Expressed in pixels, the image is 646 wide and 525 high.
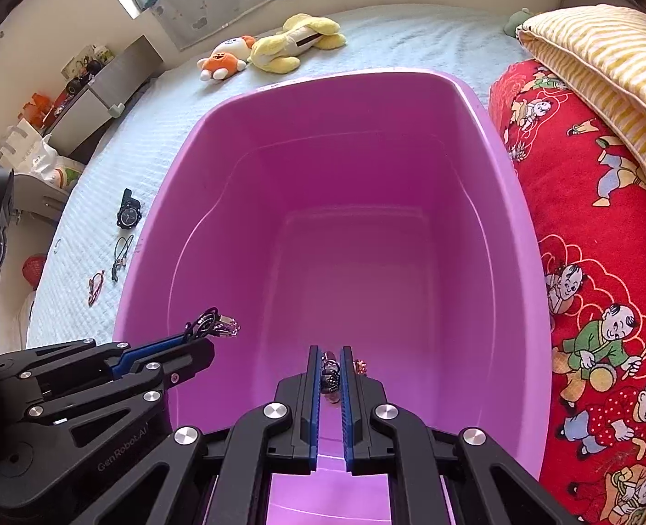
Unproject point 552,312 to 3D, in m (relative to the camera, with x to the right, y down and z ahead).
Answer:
(0.141, 0.026, 0.129)

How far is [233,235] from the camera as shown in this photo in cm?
28.5

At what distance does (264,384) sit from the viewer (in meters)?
0.296

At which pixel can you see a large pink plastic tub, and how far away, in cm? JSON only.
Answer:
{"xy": [152, 263], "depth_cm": 18.6}

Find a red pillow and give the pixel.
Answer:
(603, 277)

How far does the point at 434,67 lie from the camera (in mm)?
467

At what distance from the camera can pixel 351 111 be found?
238 mm

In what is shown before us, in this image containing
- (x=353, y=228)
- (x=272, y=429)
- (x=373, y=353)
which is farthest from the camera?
(x=353, y=228)

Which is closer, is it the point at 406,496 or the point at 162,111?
the point at 406,496

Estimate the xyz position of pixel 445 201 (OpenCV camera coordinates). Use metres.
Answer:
(0.122, -0.064, 0.263)

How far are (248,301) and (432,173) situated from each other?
24.4 cm

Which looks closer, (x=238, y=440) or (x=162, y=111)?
(x=238, y=440)

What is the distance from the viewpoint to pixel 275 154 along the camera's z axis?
0.292 meters

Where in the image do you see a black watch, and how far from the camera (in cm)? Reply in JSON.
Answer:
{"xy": [129, 211], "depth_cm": 48.3}

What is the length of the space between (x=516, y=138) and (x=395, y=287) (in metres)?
0.209

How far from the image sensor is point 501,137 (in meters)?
0.238

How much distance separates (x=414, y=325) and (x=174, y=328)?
0.234 meters

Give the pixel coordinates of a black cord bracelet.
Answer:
(212, 324)

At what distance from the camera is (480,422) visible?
0.422 ft

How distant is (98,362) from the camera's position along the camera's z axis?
0.349ft

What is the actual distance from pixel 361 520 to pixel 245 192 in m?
0.322
